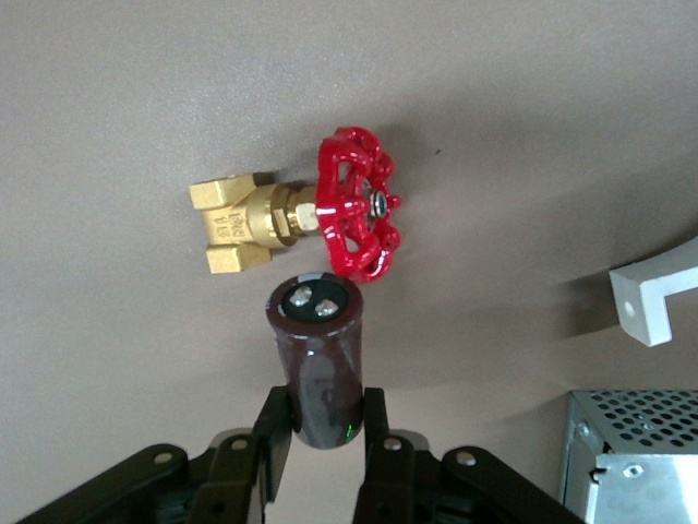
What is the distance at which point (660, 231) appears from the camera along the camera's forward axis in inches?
6.44

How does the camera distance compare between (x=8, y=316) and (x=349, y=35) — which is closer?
(x=349, y=35)

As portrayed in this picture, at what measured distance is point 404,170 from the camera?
0.164 m

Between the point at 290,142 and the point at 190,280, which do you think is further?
the point at 190,280

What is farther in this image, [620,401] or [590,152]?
[620,401]

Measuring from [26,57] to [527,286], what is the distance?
0.712ft

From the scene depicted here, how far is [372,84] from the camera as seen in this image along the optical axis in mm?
156

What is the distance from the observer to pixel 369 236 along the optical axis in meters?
0.130

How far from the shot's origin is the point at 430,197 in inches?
6.55

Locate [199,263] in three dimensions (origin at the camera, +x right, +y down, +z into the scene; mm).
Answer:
(-66, -1, 182)

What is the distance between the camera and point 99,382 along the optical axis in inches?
8.03

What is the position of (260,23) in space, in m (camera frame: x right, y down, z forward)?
(-0.034, -0.088, 0.152)

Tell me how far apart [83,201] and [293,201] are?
98 millimetres

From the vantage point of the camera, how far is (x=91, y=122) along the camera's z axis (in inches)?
6.59

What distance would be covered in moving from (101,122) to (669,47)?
21.1 centimetres

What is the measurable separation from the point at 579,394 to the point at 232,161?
0.583 feet

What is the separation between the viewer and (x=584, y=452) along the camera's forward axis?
0.168m
